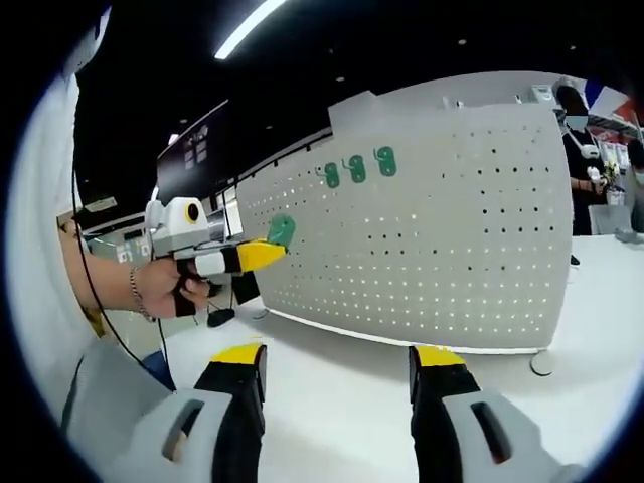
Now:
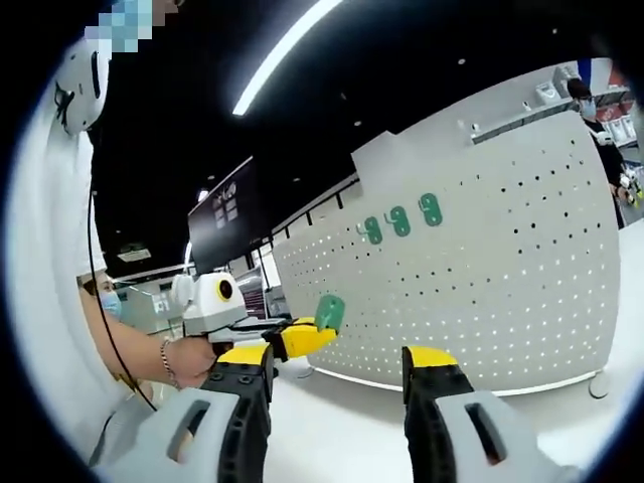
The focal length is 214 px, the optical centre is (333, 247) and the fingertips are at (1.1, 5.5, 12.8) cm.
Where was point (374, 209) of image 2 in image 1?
[335, 156]
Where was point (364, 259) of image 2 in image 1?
[321, 200]
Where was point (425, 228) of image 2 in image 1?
[379, 178]
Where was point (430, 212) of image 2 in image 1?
[385, 163]
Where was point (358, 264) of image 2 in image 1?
[315, 205]
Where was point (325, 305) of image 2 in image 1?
[277, 224]
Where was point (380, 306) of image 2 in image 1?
[332, 247]
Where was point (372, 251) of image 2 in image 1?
[329, 194]
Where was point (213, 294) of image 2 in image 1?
[182, 216]
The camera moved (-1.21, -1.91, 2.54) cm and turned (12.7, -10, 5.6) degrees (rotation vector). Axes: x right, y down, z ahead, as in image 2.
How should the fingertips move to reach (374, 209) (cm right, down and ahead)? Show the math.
Same point in image 1: (335, 156)
Lens distortion: small
With the camera's turn undone = (335, 156) rotated by (-12.7, 10, -5.6) degrees = (365, 206)
Disparity in x = 365 - 374 = -9 px, too small to triangulate
Estimated depth ≈ 32.9 cm
Right of the camera ≈ 6.5 cm
Down from the camera ≈ -5.9 cm
Offset = (right, down, depth) - fingertips = (6.5, -5.9, 32.9) - (1.1, 5.5, 12.8) = (5.4, -11.4, 20.1) cm
Between the fingers? no
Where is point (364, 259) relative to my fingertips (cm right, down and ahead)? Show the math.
Same point in image 1: (321, 200)
Lens distortion: too large to triangulate
Estimated depth ≈ 36.0 cm
Right of the camera = (x - centre x) * depth / focal length = (364 - 333) * 36.0 / 214 = 5.2 cm
Down from the camera = (y - centre y) * depth / focal length = (259 - 247) * 36.0 / 214 = 2.0 cm
Offset = (right, down, depth) - fingertips = (5.2, 2.0, 36.0) - (1.1, 5.5, 12.8) = (4.1, -3.5, 23.2) cm
Between the fingers? no
